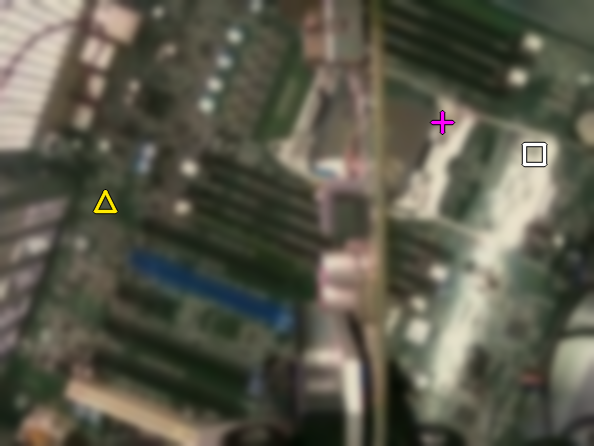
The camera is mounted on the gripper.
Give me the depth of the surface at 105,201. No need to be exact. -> About 0.38 m
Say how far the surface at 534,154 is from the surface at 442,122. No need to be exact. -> About 0.05 m
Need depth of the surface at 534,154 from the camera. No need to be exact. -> About 0.37 m
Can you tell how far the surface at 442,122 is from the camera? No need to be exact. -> About 0.37 m
